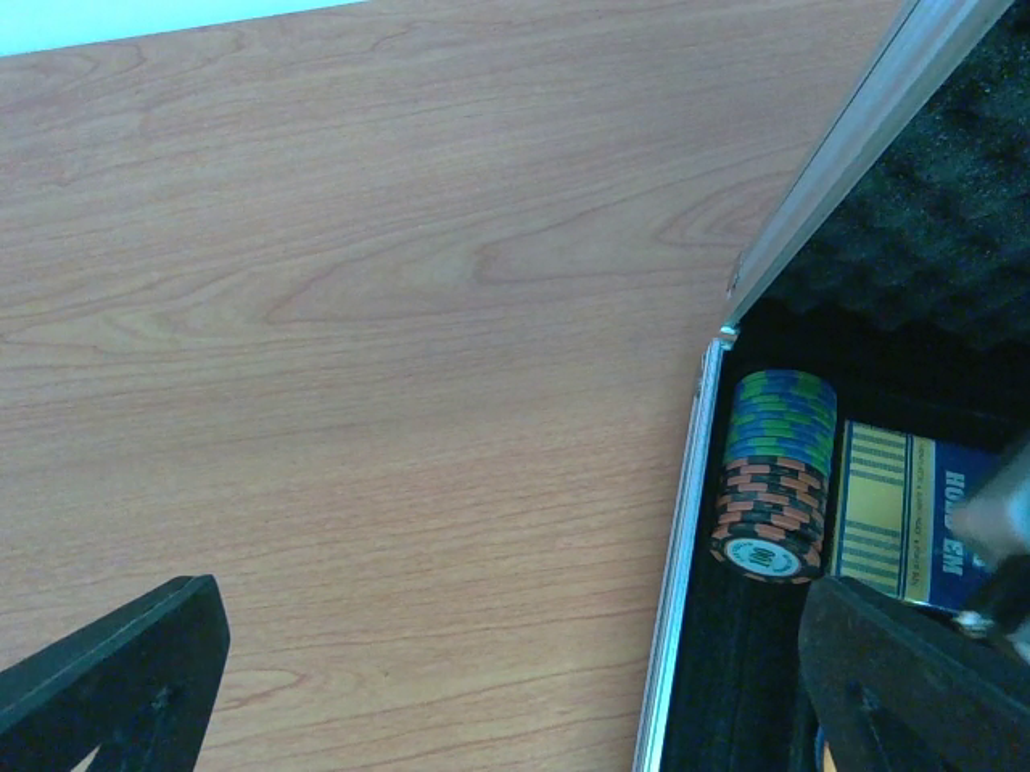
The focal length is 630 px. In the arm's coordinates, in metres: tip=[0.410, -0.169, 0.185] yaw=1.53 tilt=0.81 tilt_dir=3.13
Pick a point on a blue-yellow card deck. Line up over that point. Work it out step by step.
Blue-yellow card deck: at (903, 481)
Going straight down, the gripper lands at: (527, 631)
Error right in the picture ≈ 0.147 m
Error up in the picture ≈ 0.053 m
Picture right, in the arm's axes = (cos(yaw), sin(yaw)) = (cos(1.53), sin(1.53)) = (0.041, 0.999)
Picture up, in the arm's axes = (-sin(yaw), cos(yaw)) = (-0.999, 0.041)
Move = error right × picture right + error up × picture up = 0.147 × (0.041, 0.999) + 0.053 × (-0.999, 0.041) = (-0.047, 0.149) m
Goal = tip + move = (0.410, -0.169) + (-0.047, 0.149) = (0.363, -0.020) m
Distance to move = √((-0.047)² + 0.149²) = 0.156 m
Lined up already (within 0.02 m)? 0.156 ≥ 0.02, so no
